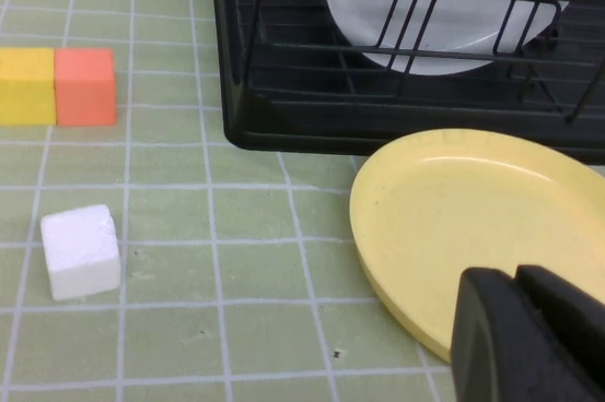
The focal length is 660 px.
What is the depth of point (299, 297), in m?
0.367
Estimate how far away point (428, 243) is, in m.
0.416
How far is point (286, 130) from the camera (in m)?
0.459
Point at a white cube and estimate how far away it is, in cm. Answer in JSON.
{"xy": [81, 252], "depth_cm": 34.1}
